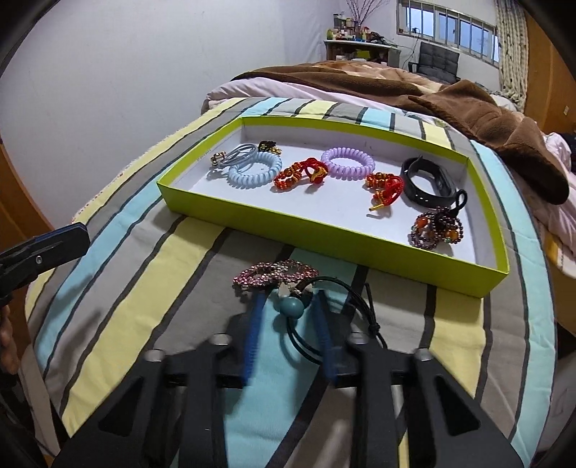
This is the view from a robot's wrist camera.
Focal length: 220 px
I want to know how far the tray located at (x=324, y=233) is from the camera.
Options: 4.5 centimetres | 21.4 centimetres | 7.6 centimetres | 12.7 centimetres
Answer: 12.7 centimetres
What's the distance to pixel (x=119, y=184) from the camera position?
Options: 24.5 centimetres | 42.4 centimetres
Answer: 24.5 centimetres
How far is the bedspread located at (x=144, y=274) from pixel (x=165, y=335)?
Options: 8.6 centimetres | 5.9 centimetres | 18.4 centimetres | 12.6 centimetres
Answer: 5.9 centimetres
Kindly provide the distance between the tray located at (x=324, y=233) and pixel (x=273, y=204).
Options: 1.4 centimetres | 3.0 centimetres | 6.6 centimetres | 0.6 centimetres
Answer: 6.6 centimetres
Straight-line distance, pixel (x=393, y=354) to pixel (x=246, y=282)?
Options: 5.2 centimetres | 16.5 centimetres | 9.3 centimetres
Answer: 9.3 centimetres
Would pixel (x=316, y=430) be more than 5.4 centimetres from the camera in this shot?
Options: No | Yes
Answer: Yes
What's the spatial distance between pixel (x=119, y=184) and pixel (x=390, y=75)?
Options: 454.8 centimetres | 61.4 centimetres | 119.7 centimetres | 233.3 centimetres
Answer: 119.7 centimetres
